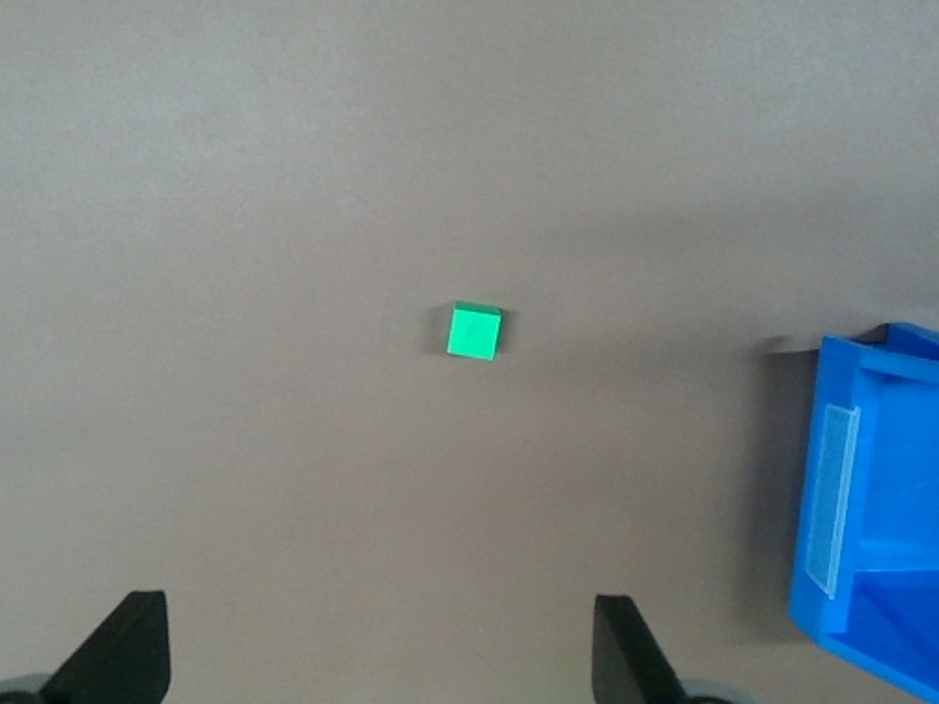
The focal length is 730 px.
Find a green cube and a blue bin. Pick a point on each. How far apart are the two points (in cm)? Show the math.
Green cube: pixel (473, 322), depth ≈ 55.8 cm
Blue bin: pixel (904, 579), depth ≈ 62.1 cm
Difference across the image ≈ 43.7 cm
Depth difference = 62.1 - 55.8 = 6.3 cm
Total distance = √(difference across the image² + depth difference²) = √(43.7² + 6.3²) = 44.2 cm
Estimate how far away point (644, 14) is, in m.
0.516
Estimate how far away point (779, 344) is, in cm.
57.4
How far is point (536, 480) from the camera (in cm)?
61.4
